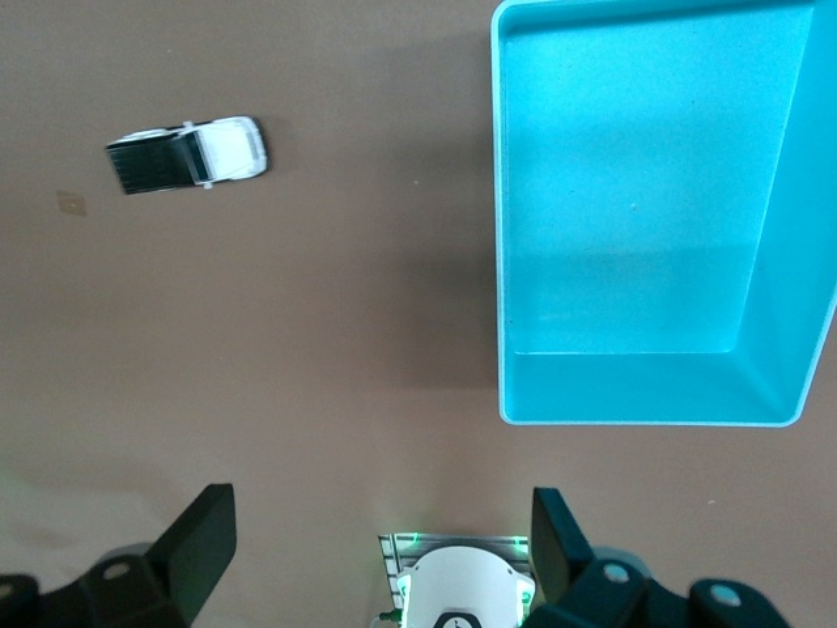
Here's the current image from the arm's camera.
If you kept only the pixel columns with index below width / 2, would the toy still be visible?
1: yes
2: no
1
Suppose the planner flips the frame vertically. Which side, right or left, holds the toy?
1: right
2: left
2
